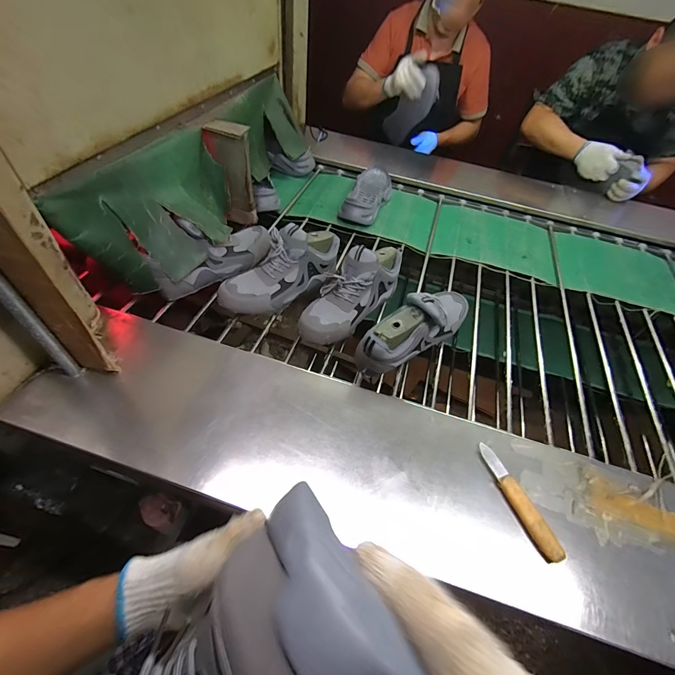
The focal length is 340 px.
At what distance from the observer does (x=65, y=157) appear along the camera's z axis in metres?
0.485

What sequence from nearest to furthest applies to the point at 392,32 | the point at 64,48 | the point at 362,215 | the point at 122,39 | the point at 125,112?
the point at 64,48 < the point at 122,39 < the point at 125,112 < the point at 362,215 < the point at 392,32

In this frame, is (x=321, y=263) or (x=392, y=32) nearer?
(x=321, y=263)

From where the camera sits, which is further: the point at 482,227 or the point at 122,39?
the point at 482,227

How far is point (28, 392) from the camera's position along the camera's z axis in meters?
0.505

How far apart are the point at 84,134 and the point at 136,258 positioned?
7.82 inches

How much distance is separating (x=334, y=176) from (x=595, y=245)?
84.0 centimetres

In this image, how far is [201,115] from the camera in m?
0.727

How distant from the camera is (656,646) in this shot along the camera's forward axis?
39.5 centimetres

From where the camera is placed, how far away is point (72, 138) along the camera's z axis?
1.587 ft

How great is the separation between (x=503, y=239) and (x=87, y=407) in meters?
1.057

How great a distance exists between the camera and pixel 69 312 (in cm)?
44.7

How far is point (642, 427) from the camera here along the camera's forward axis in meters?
0.668

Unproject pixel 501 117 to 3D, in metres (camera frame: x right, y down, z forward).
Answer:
(1.009, -1.356, 2.069)

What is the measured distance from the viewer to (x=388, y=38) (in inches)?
48.01

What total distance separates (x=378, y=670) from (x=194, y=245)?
700mm

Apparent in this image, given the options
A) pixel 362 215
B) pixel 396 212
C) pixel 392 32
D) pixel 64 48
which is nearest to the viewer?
pixel 64 48

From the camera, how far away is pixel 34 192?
46.4 cm

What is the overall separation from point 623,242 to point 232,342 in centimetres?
121.8

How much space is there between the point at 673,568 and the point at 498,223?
2.854 ft

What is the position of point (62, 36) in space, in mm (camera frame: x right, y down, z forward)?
(-359, -393, 438)

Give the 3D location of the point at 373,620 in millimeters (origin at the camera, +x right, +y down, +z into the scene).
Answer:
(11, 90, 107)
